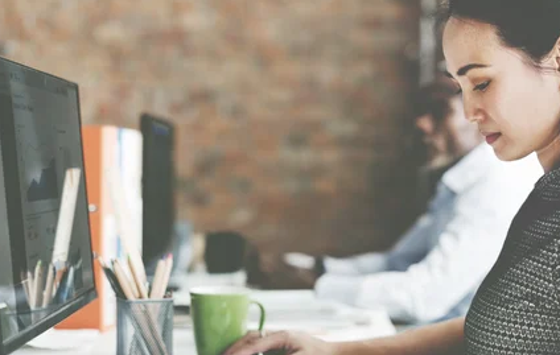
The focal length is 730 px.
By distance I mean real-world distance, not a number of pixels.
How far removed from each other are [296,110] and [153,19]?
0.84m

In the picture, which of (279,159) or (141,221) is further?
(279,159)

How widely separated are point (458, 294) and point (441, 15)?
3.58 ft

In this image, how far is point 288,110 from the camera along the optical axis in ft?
12.0

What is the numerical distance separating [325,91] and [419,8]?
62 cm

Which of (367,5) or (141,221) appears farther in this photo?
(367,5)

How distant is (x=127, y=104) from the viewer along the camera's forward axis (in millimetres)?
3681

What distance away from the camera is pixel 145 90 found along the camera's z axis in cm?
368

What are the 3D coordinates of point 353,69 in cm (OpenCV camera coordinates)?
(37, -54, 366)

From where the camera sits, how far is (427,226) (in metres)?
2.92

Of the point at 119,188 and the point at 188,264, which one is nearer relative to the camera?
the point at 119,188

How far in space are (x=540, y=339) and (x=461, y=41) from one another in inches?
16.8

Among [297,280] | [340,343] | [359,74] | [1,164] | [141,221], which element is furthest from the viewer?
[359,74]

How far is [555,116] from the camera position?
1.01m

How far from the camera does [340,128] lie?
12.0 ft

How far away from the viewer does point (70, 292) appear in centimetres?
109

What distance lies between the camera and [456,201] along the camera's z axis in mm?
2216

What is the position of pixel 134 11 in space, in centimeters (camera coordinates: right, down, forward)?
(-72, -83, 369)

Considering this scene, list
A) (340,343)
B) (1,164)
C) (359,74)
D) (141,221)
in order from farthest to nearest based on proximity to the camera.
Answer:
(359,74) → (141,221) → (340,343) → (1,164)

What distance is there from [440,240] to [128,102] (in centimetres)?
207

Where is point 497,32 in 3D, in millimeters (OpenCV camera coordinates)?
(299, -200, 1004)

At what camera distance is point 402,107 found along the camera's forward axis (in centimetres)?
364

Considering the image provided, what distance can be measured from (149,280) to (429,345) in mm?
508
